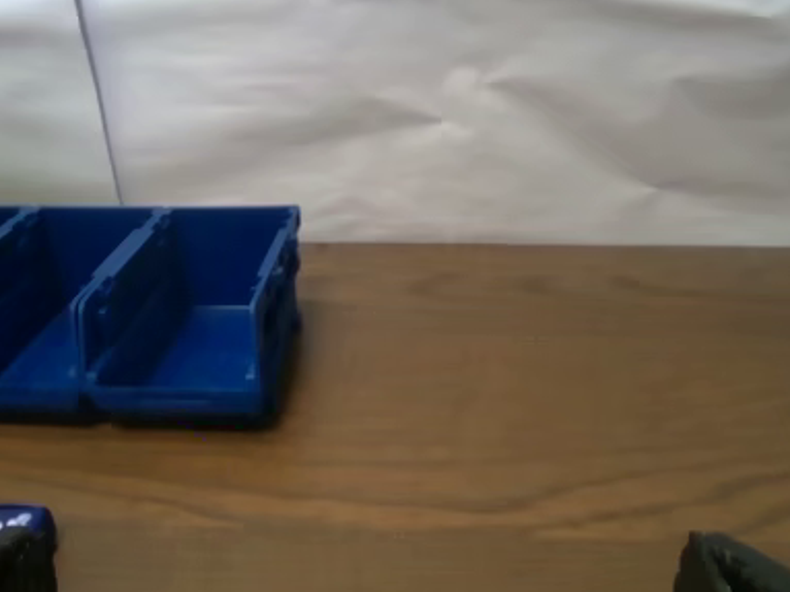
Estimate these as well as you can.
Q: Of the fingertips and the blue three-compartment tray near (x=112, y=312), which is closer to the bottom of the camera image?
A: The fingertips are closer to the bottom edge than the blue three-compartment tray near (x=112, y=312).
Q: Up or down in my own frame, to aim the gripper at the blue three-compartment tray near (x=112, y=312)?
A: It's down in the gripper's frame.
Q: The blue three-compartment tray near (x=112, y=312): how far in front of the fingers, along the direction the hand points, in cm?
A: About 26.5 cm, forward only.
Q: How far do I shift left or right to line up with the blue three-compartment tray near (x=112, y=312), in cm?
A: About 15.2 cm to the left, I think.
